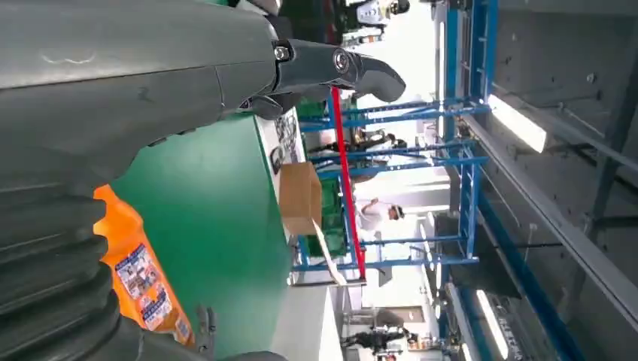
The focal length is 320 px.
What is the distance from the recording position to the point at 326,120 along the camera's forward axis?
3013mm

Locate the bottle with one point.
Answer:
(139, 279)

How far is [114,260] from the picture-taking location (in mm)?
409

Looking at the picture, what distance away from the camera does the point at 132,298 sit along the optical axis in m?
0.432

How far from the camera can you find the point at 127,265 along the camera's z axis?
0.429 metres

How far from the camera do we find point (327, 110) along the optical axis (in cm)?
305.6
